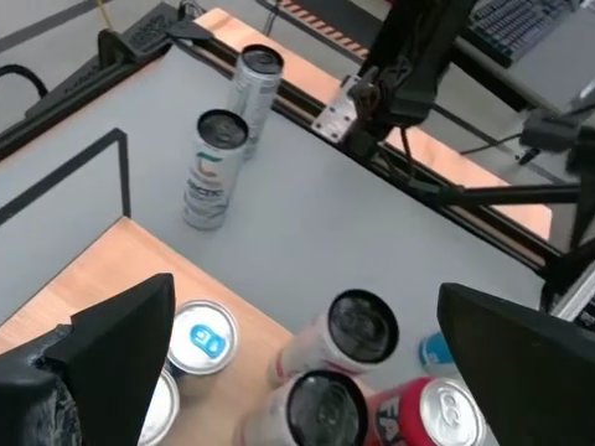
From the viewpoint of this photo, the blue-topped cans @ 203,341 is 0.26 meters away.
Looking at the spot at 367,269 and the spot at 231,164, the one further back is the spot at 367,269.
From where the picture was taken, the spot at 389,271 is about 0.57 meters away.
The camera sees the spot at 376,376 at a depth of 0.48 meters.
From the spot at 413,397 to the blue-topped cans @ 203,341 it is 0.17 meters.
